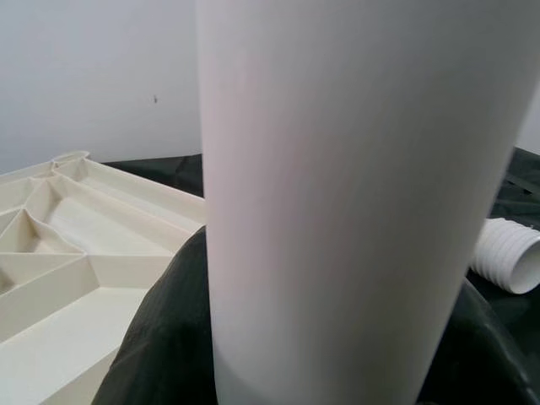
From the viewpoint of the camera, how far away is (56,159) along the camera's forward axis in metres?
0.46

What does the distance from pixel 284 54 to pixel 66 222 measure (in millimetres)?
371

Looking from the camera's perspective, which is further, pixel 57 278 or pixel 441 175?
pixel 57 278

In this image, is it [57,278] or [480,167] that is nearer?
[480,167]

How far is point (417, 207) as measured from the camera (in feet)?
0.15

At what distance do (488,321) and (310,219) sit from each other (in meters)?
0.04

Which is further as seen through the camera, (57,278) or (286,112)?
(57,278)

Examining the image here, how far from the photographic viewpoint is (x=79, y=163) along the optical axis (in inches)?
18.27

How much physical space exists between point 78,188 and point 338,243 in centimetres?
42.4

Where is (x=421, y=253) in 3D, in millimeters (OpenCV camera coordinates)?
(22, 8, 50)

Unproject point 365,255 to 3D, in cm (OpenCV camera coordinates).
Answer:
(1.4, 0.8, 4.9)

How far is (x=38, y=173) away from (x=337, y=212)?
0.53 meters

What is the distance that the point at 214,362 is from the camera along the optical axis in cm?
6.2

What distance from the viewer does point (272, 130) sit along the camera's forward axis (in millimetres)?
46

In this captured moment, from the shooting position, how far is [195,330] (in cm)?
5.7

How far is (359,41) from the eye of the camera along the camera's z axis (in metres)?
0.04

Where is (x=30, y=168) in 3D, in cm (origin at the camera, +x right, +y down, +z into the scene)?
(-32.3, -4.2, 45.6)

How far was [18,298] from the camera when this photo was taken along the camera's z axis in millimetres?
233

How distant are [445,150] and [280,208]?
2.3cm

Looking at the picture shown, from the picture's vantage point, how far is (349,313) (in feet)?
0.17
